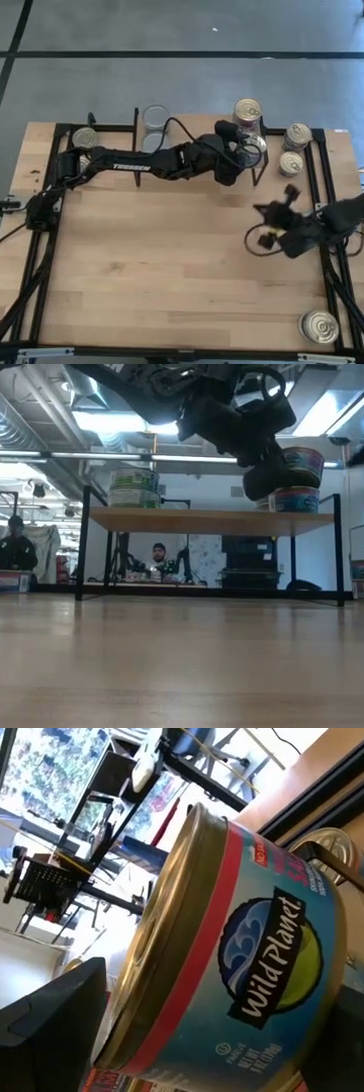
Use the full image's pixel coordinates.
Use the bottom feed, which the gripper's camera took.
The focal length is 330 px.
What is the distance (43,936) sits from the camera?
3.862m

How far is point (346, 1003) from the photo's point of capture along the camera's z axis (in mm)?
76

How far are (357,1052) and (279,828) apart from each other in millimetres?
405

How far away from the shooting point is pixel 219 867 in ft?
0.241

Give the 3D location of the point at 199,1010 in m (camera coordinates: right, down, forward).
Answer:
(0.004, 0.022, 0.071)

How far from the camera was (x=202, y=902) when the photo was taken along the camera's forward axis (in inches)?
2.77

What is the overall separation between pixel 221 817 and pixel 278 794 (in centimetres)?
45.2

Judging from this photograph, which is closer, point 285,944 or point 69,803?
point 285,944

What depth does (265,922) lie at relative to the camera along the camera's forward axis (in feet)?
0.243

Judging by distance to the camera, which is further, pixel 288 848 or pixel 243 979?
pixel 288 848

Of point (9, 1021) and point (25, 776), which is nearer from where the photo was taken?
point (9, 1021)

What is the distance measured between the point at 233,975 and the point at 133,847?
9.211 feet

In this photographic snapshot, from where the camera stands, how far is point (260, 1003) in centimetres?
7.3

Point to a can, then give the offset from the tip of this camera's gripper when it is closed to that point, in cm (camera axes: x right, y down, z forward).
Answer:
(240, 966), offset (0.9, -0.8, -3.8)

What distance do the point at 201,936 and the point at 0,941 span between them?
4185mm

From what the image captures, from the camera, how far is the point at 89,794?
218.6cm

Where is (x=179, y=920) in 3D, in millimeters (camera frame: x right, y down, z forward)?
(-1, 2, 69)

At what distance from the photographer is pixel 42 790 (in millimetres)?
3065
